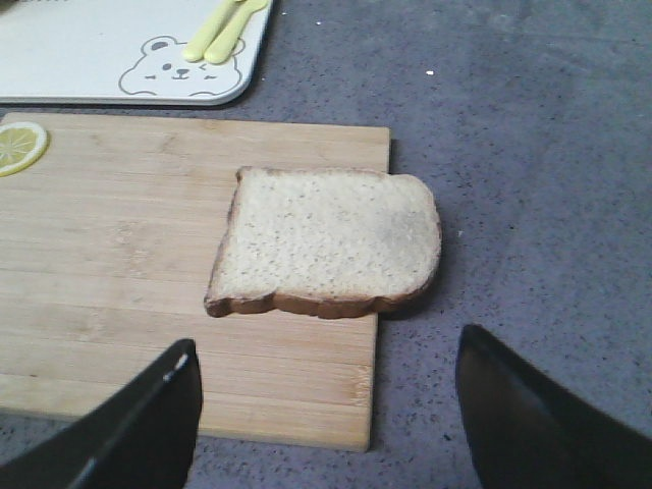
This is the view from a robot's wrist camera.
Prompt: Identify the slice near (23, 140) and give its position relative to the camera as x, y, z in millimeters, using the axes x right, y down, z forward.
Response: (-238, -74, 404)

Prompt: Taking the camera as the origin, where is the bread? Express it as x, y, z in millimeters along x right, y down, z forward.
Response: (5, 7, 313)

